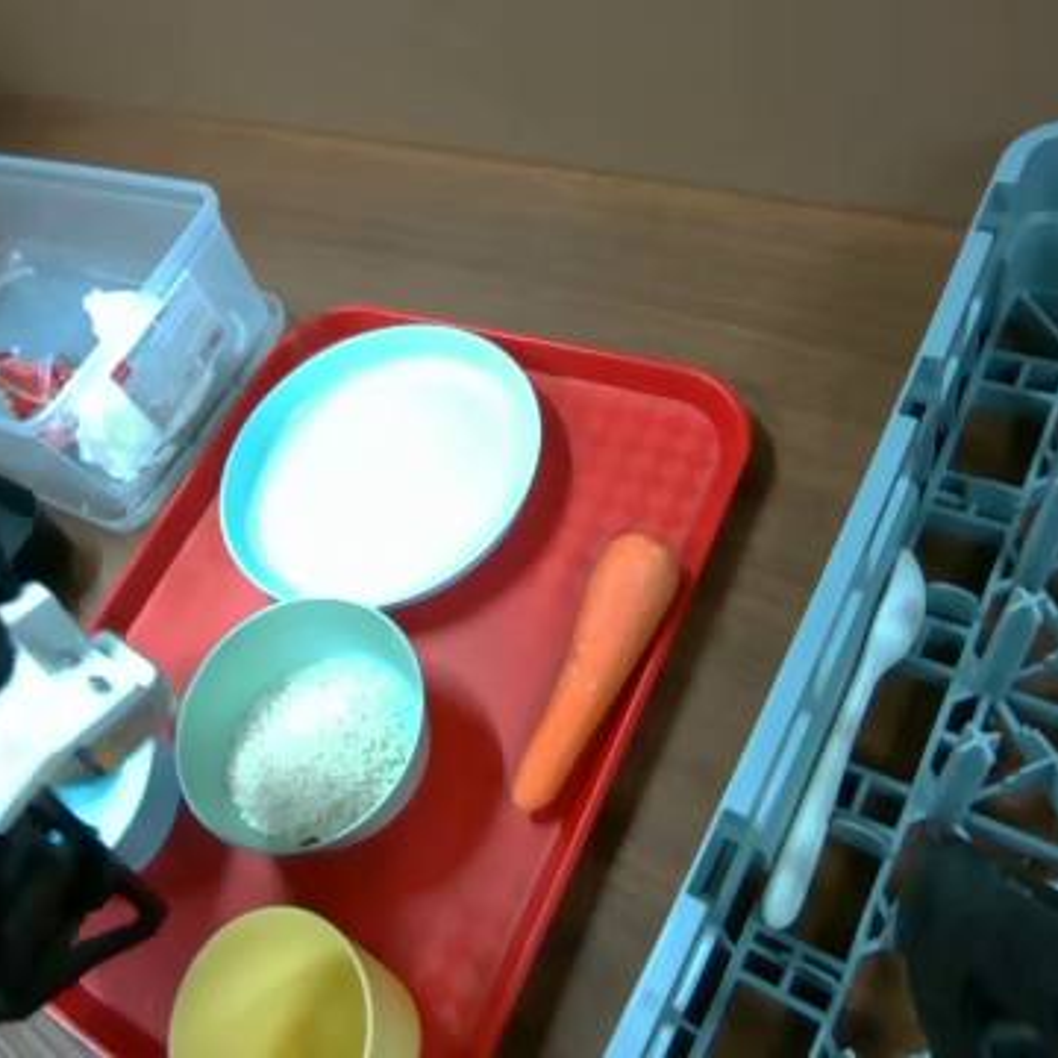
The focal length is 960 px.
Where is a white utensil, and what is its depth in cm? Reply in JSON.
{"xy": [841, 733], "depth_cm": 36.1}
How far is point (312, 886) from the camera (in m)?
0.425
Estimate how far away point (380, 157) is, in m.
0.690
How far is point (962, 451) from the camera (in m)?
0.427
